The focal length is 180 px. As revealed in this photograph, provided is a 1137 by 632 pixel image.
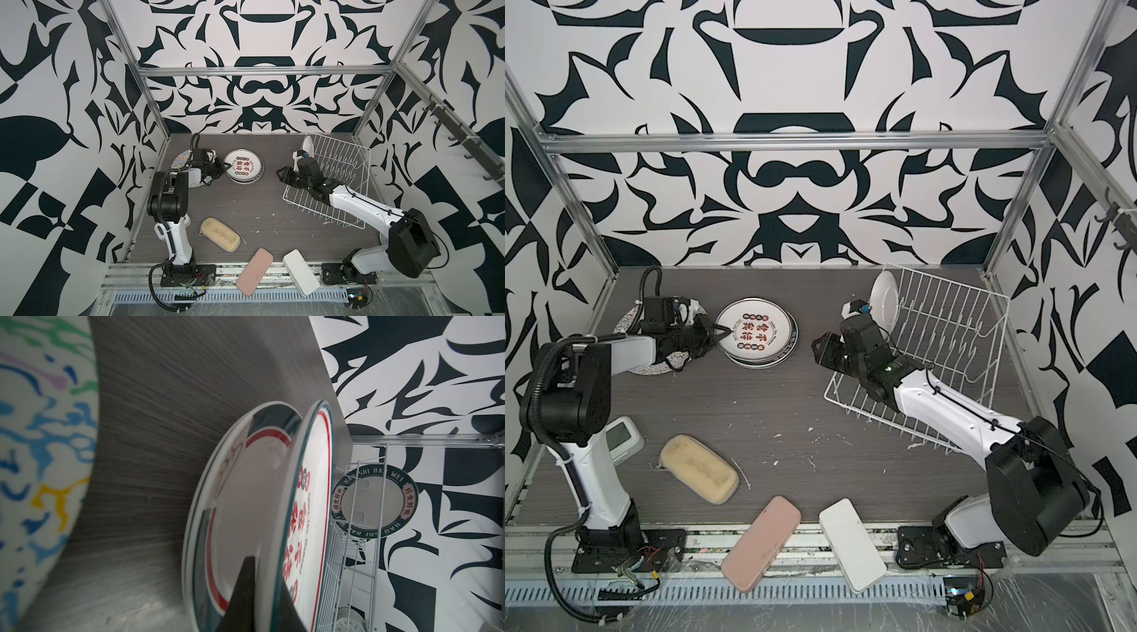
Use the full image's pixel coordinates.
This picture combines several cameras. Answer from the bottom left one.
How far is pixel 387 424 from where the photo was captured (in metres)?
0.634

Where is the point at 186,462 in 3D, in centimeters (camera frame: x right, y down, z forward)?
(-4.8, -0.3, 11.5)

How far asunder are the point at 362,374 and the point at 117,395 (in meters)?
0.483

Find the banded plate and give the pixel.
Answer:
(240, 493)

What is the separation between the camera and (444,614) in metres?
0.570

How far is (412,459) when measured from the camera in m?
0.681

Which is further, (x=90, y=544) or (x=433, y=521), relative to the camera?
(x=433, y=521)

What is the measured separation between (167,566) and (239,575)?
0.198 ft

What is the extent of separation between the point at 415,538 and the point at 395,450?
31.6 centimetres

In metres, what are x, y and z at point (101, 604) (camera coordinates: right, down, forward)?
(-0.075, 0.062, 0.085)

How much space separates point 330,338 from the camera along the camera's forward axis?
1.097 ft

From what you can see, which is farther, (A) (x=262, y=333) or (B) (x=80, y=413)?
(A) (x=262, y=333)

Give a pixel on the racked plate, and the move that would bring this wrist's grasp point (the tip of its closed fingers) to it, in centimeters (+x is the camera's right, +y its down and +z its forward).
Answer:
(374, 505), offset (26.4, 2.9, 30.9)

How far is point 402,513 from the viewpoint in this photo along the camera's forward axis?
353mm

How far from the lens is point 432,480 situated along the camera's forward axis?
640mm

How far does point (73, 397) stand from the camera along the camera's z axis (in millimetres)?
63

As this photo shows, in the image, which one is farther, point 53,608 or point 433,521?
point 433,521

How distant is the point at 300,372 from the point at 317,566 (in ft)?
0.792

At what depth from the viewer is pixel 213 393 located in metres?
0.128
